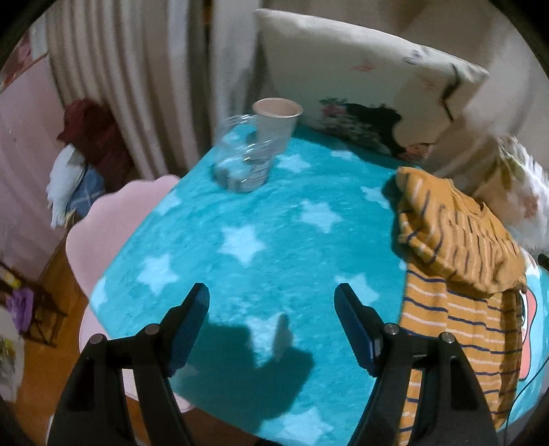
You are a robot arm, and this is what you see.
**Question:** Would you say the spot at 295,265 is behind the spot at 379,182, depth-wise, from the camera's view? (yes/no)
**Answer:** no

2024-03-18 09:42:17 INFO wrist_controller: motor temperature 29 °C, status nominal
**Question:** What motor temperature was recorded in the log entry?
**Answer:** 29 °C

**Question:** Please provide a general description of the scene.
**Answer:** The photo looks down on a surface covered with a turquoise cloth patterned with pale stars, on which stand a cup and a clear vessel, with a striped garment lying to the right. A pale cushion with a printed design rests at the back, near light curtains. A reddish-brown floor and some hanging or piled fabrics are visible on the left, and dark gripper fingers extend in from the bottom edge.

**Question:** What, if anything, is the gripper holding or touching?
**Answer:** The gripper does not appear to be holding or touching anything.

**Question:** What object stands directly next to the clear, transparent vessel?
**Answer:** A light-coloured cup

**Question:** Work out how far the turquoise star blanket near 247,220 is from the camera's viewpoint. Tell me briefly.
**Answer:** That's 27.7 cm.

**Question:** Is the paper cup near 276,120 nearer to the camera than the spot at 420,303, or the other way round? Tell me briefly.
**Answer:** The spot at 420,303 is closest.

